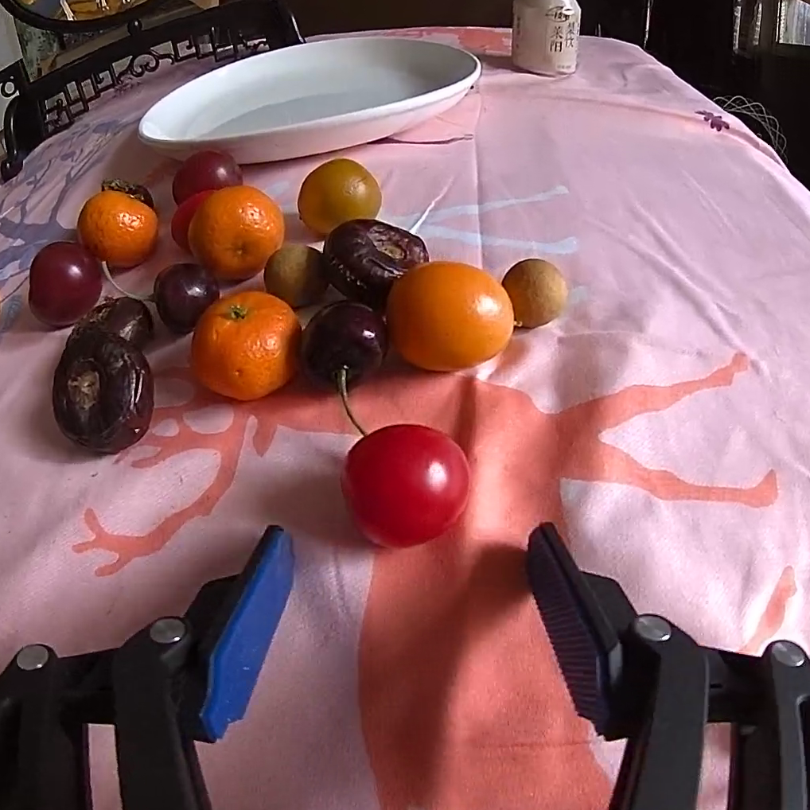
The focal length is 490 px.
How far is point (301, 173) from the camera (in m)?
0.251
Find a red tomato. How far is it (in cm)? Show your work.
Position in the image: (406, 477)
Edges: (348, 503), (467, 464)
Span in the image = sqrt((467 - 348)**2 + (503 - 464)**2) = 125 px
Physical span ~ 3.0 cm
Distance from the camera = focal length * physical span / span in the image = 490 * 3.0 / 125 = 11.8 cm
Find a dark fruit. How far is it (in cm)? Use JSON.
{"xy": [367, 255], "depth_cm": 16.3}
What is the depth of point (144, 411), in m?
0.146
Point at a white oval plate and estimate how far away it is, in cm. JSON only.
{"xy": [318, 96], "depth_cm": 33.2}
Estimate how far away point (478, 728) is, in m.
0.097
